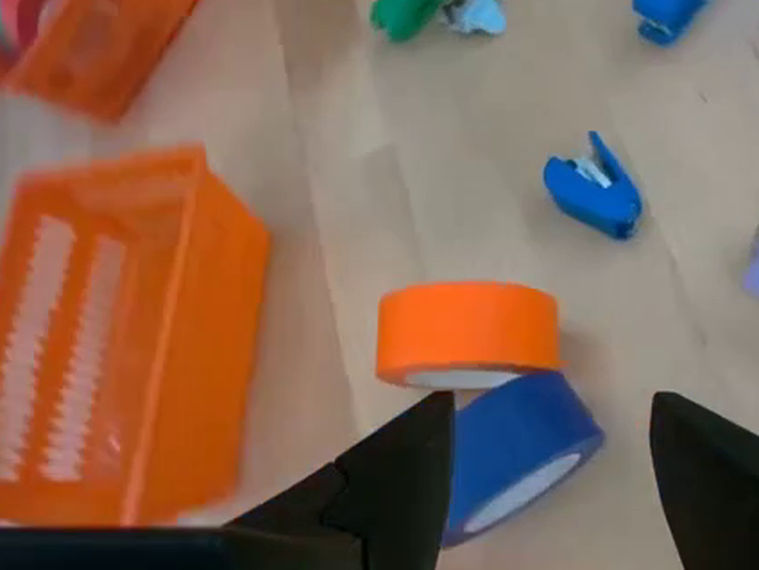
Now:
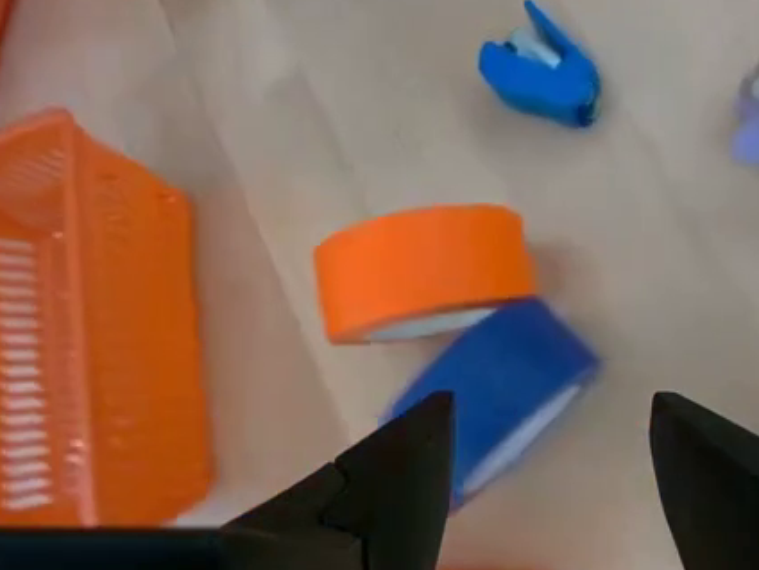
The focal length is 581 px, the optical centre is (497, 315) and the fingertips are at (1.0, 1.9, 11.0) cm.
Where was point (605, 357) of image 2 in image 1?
[608, 432]
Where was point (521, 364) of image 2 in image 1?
[535, 425]
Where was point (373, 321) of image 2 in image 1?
[416, 367]
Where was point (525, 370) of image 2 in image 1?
[537, 430]
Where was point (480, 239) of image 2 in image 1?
[521, 315]
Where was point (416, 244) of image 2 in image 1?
[468, 309]
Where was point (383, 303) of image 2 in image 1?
[429, 354]
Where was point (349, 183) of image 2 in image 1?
[414, 247]
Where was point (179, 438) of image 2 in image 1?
[216, 442]
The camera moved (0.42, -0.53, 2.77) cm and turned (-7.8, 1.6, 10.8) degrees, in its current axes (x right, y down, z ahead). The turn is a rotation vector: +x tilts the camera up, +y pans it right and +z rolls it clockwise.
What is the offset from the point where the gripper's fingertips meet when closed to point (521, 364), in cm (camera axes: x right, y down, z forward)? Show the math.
In image 1: (535, 425)
Lens distortion: small
Corrected for the turn = (535, 425) rotated by (7.8, -1.6, -10.8) degrees = (531, 338)
Disparity in y = 338 − 364 = -26 px
Pixels from centre = 338 − 315 = 23 px
Depth = (focal length × move down − pixels from centre × move ahead) / disparity = (581 × (-0.53) − 23 × 2.77) / (-26) = (-307.93 − 63.71) / (-26) = -371.64 / (-26) = 14.3 cm
Right of the camera = (x − centre x) × depth / focal length = (521 − 497) × 14.3 / 581 = 0.6 cm
Down from the camera = (y − centre y) × depth / focal length = (364 − 315) × 14.3 / 581 = 1.2 cm
From the fingertips = (right, down, depth) − fingertips = (0.6, 1.2, 14.3) − (1.0, 1.9, 11.0) = (-0.4, -0.7, 3.3) cm
Between the fingers? no
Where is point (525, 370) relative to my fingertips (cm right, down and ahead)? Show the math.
In image 1: (537, 430)
Lens distortion: small
Corrected for the turn = (537, 430) rotated by (7.8, -1.6, -10.8) degrees = (533, 342)
Disparity in y = 342 − 370 = -28 px
Pixels from centre = 342 − 315 = 27 px
Depth = (focal length × move down − pixels from centre × move ahead) / disparity = (581 × (-0.53) − 27 × 2.77) / (-28) = (-307.93 − 74.79) / (-28) = -382.72 / (-28) = 13.7 cm
Right of the camera = (x − centre x) × depth / focal length = (525 − 497) × 13.7 / 581 = 0.7 cm
Down from the camera = (y − centre y) × depth / focal length = (370 − 315) × 13.7 / 581 = 1.3 cm
From the fingertips = (right, down, depth) − fingertips = (0.7, 1.3, 13.7) − (1.0, 1.9, 11.0) = (-0.3, -0.6, 2.7) cm
Between the fingers? no
